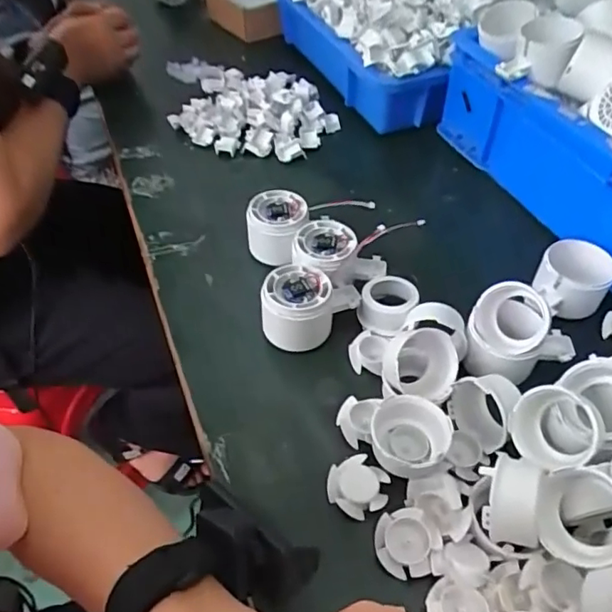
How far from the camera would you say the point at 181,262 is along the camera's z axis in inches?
21.00

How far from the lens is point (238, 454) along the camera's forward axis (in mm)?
407

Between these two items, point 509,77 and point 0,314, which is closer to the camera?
point 509,77

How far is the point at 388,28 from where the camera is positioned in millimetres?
651

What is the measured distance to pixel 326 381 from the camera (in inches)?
17.24

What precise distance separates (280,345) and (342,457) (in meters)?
0.11

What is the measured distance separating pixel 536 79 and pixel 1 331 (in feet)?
2.19

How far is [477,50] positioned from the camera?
613mm

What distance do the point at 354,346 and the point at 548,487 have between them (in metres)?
0.18

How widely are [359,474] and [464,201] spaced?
416 mm

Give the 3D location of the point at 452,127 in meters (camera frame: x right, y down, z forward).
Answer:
(0.175, -0.213, 0.663)

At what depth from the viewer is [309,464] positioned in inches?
15.60

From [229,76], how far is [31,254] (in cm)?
34.0

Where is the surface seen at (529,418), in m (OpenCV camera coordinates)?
(0.151, 0.076, 0.375)

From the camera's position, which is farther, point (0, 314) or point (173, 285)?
point (0, 314)

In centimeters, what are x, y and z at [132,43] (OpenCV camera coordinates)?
(-22.1, -33.3, 70.2)

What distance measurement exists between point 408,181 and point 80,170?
0.97 meters

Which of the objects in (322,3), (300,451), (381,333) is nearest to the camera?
(300,451)

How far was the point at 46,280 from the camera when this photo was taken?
0.70 m

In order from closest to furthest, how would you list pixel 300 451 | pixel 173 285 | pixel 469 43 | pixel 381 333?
1. pixel 300 451
2. pixel 381 333
3. pixel 173 285
4. pixel 469 43

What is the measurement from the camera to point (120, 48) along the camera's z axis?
709 mm

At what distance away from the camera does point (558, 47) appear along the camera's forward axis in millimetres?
529

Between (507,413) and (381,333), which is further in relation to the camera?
(381,333)
